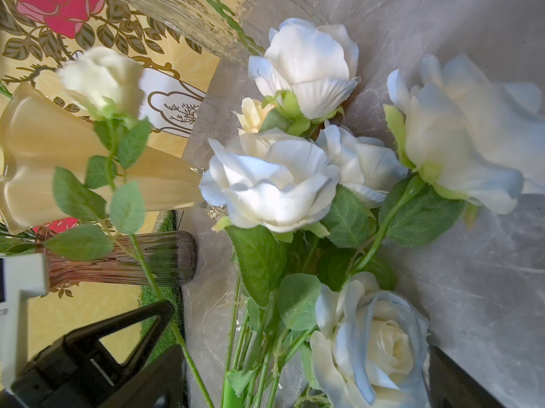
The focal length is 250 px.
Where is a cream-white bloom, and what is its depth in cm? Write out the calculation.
Location: (307, 64)
Edges: (270, 43), (355, 87)
Size in pixels = sqrt((355 - 270)**2 + (87 - 43)**2) = 96 px
Actual size ~ 6.7 cm
Distance = focal length * actual size / size in pixels = 250 * 6.7 / 96 = 17.4 cm
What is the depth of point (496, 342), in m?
0.137
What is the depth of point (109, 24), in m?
0.413
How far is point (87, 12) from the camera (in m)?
0.393
